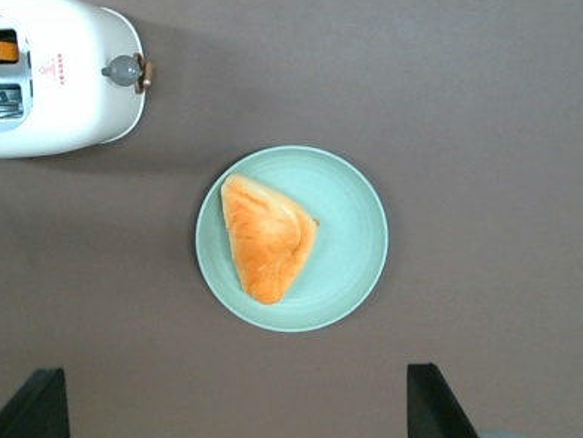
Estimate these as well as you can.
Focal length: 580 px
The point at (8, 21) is 16.0 cm above the work surface.
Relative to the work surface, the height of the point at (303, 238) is 2.9 cm.
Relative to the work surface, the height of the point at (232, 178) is 2.3 cm.
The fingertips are 45.8 cm off the work surface.
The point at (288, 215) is 3.4 cm above the work surface.
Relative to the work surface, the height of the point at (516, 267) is 0.0 cm.
